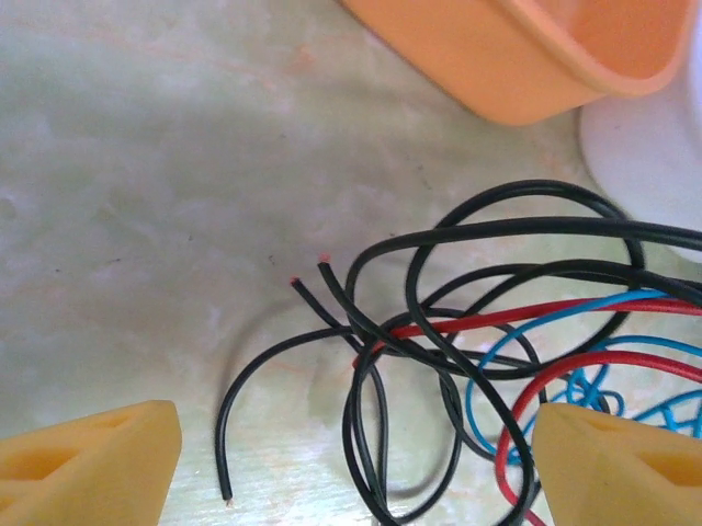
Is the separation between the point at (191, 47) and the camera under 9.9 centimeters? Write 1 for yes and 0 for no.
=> 0
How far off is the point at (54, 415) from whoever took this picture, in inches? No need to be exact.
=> ~5 inches
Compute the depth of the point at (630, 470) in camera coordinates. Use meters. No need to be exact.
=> ~0.06 meters
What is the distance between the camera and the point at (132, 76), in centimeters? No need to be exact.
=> ~14 centimeters
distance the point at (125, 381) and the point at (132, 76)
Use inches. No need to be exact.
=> ~4 inches
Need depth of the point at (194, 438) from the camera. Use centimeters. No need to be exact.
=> ~14 centimeters
